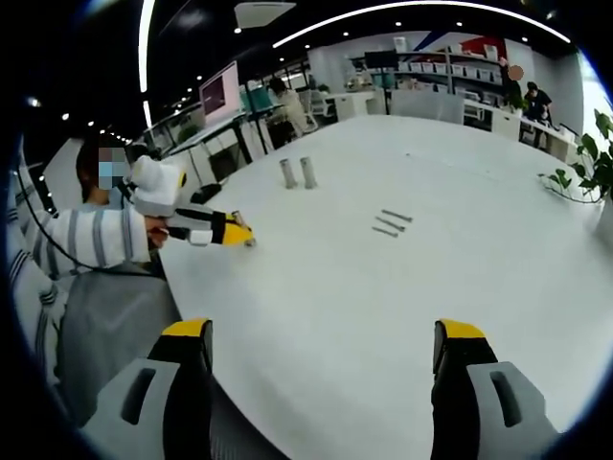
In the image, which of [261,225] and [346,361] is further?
[261,225]

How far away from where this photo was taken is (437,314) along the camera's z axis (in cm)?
16.8

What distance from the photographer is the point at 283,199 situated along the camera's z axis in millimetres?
404

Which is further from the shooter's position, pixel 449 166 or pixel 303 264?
pixel 449 166

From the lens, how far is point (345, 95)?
2807mm

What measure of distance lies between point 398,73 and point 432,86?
0.908 meters

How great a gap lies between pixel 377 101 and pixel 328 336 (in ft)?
13.659

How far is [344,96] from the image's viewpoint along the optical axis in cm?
282.1

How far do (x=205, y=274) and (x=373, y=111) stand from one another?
13.328ft

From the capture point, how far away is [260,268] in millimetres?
271

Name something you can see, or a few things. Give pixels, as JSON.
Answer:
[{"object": "striped sleeve", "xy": [86, 240]}]

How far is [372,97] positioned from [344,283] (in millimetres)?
4071

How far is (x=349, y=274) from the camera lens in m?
0.235

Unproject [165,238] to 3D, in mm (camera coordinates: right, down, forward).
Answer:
(-225, 7, 241)

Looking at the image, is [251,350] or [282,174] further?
[282,174]

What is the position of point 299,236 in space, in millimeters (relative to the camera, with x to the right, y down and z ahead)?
(-26, 4, 307)

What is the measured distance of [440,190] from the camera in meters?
0.324

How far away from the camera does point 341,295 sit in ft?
0.707
